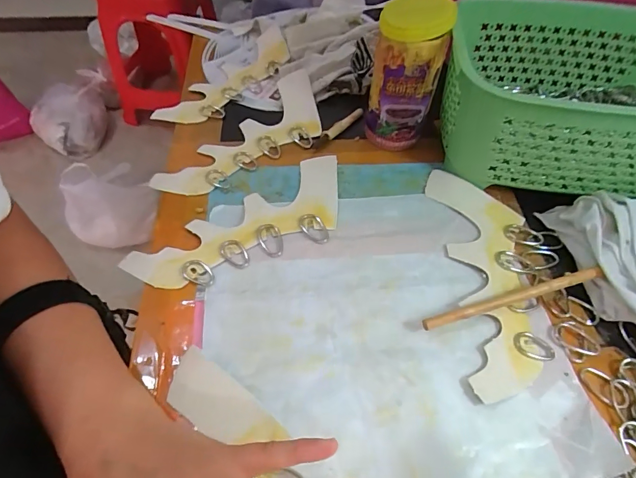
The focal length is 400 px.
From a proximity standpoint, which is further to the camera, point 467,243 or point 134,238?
point 134,238

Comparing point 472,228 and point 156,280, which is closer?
point 156,280

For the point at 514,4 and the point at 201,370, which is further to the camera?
the point at 514,4

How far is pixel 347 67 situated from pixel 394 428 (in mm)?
405

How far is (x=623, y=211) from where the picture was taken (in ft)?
1.104

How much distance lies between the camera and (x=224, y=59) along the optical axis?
537mm

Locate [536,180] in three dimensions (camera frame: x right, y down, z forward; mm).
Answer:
(207, -55, 379)

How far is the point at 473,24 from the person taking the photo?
426 mm

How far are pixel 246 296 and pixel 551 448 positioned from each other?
0.778ft

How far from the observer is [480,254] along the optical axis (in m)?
0.351

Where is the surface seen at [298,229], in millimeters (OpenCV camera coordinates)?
(-18, -9, 368)

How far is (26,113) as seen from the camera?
147.4cm

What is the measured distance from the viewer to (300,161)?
0.424 m

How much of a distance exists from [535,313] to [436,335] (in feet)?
0.277

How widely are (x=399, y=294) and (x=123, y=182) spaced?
3.467ft

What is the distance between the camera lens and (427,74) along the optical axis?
0.367m

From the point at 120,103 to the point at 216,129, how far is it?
142.7cm

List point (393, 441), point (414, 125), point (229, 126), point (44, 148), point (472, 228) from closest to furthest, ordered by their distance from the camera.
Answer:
point (393, 441)
point (472, 228)
point (414, 125)
point (229, 126)
point (44, 148)

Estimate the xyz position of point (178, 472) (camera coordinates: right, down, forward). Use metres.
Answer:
(-0.069, 0.115, 0.198)

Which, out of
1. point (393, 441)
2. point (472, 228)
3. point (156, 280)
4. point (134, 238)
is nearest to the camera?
point (393, 441)

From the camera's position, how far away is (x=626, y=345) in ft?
1.026

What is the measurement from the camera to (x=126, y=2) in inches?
50.38

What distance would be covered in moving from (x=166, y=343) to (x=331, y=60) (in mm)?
374
